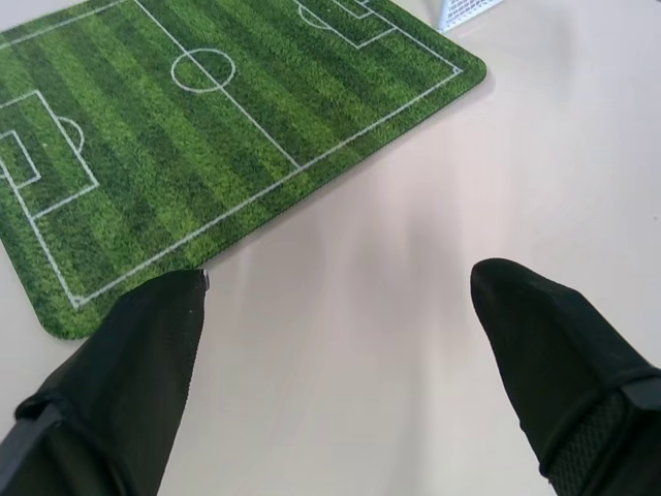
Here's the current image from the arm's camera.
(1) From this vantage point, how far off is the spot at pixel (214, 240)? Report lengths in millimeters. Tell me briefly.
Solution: Somewhere near 156 mm.
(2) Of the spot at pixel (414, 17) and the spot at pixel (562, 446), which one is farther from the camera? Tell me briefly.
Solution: The spot at pixel (414, 17) sits farther back.
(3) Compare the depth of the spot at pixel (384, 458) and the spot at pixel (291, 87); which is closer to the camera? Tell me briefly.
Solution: That would be the spot at pixel (384, 458).
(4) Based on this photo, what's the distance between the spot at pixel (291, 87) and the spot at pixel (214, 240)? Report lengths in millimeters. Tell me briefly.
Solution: Roughly 88 mm.
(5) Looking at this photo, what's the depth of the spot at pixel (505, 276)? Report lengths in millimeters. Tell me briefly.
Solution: About 87 mm from the camera.
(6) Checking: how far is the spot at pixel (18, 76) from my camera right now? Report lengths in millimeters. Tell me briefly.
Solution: Looks like 194 mm.
